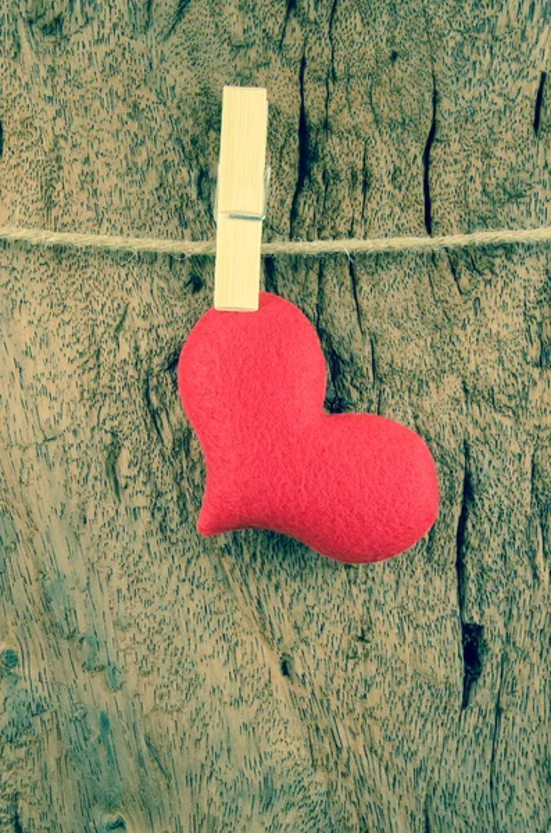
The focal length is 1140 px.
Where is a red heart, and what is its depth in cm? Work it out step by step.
Position in the image: (297, 442)
Opposite edges: (189, 336), (403, 550)
Size in the image = √((403 - 189)² + (550 - 336)²) = 303 px
Real size ≈ 6.3 cm
Depth = focal length × real size / size in the image = 1140 × 6.3 / 303 = 23.7 cm
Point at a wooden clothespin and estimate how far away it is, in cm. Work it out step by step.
Position in the image: (242, 197)
Opposite edges: (236, 308), (247, 89)
Size in the image = √((247 - 236)² + (308 - 89)²) = 219 px
Real size ≈ 4.5 cm
Depth = focal length × real size / size in the image = 1140 × 4.5 / 219 = 23.4 cm
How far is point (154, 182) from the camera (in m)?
0.256
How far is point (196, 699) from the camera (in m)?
0.258
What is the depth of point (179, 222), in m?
0.256
